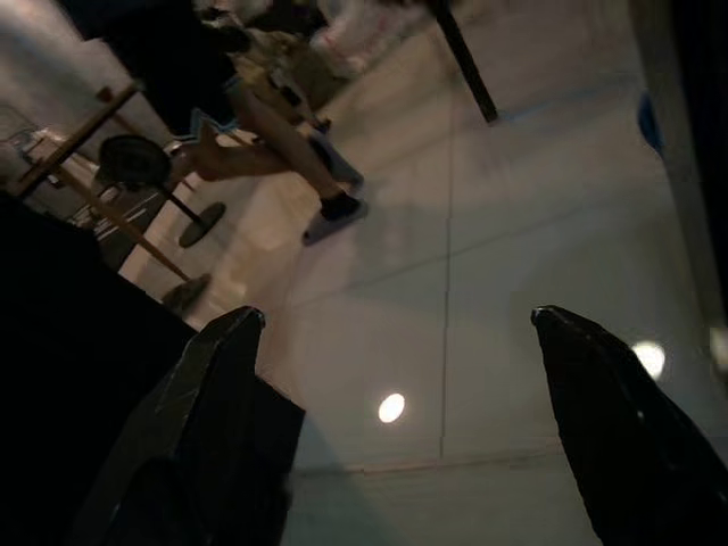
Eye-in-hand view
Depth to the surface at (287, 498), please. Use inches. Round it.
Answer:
~39 in.
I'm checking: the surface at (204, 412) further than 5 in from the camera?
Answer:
No.
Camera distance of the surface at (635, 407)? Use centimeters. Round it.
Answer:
~7 cm.
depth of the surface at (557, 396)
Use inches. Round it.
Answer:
~4 in.
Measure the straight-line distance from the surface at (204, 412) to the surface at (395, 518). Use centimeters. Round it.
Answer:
~86 cm.
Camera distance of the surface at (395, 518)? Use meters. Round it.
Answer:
~0.82 m.
